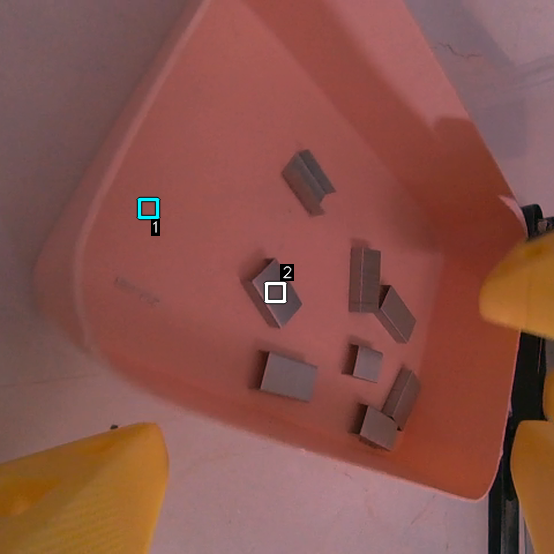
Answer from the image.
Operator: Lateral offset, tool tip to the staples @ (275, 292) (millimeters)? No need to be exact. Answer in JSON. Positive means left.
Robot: {"left_mm": 21}
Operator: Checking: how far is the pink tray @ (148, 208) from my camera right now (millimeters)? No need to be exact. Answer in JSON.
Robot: {"estimate_mm": 120}
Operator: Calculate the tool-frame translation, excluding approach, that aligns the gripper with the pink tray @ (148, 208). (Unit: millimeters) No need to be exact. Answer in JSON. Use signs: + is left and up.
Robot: {"left_mm": 51, "up_mm": 36}
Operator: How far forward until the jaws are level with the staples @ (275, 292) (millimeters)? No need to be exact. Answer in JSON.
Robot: {"estimate_mm": 63}
